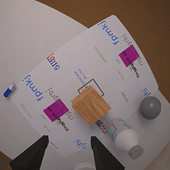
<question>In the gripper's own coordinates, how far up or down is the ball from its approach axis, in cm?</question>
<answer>Up 2.1 cm</answer>
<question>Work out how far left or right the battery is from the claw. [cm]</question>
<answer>Left 17.9 cm</answer>
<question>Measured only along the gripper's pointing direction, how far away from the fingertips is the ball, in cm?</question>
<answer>7.8 cm</answer>
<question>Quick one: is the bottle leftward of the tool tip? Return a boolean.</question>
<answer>False</answer>
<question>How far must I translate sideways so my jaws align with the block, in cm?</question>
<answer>Right 4.2 cm</answer>
